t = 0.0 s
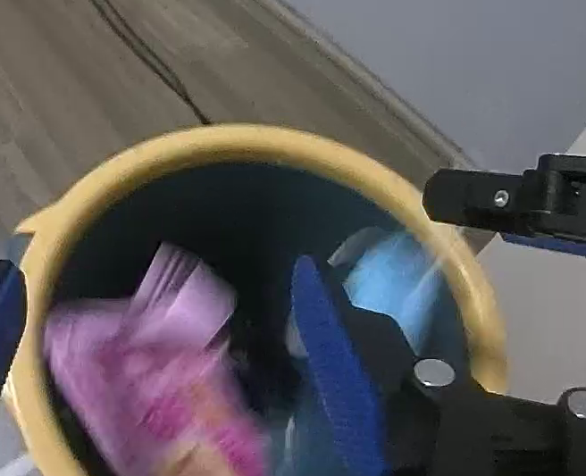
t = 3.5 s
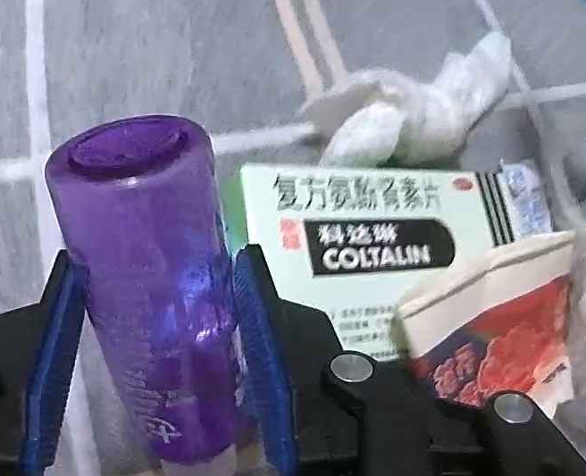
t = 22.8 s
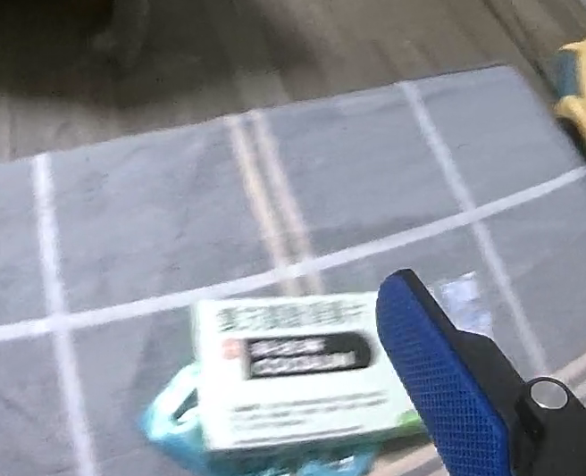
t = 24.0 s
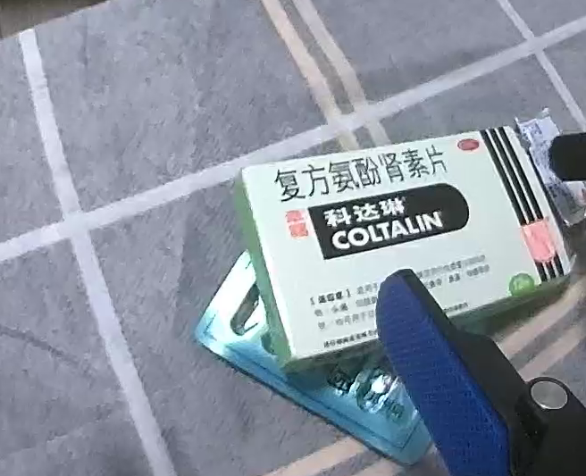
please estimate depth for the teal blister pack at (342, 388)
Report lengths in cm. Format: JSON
{"estimate_cm": 19.1}
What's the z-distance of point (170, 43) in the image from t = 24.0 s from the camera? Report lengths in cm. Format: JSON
{"estimate_cm": 22.8}
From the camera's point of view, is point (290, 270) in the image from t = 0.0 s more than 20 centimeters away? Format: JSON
{"estimate": true}
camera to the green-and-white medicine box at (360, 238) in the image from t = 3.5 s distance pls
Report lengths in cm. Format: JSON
{"estimate_cm": 18.7}
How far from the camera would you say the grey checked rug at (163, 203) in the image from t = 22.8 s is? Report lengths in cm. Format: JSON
{"estimate_cm": 29.0}
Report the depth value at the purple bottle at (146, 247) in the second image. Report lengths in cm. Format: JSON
{"estimate_cm": 10.1}
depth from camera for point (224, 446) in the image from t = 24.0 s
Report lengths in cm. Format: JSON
{"estimate_cm": 18.5}
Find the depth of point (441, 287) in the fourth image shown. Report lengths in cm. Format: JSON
{"estimate_cm": 18.9}
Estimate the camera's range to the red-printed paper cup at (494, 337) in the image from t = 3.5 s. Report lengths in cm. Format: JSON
{"estimate_cm": 18.7}
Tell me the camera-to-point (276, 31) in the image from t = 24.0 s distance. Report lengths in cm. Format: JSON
{"estimate_cm": 24.1}
